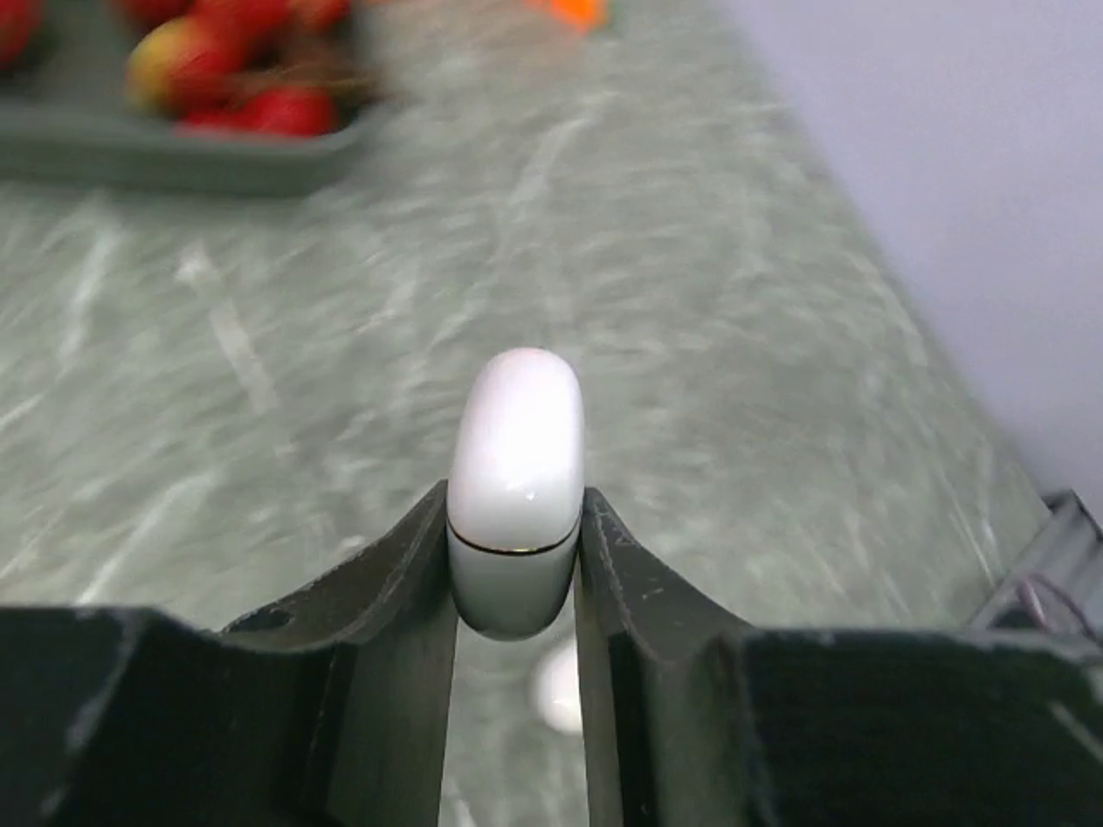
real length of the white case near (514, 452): 2 in
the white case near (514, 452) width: 1 in
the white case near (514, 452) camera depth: 4 in
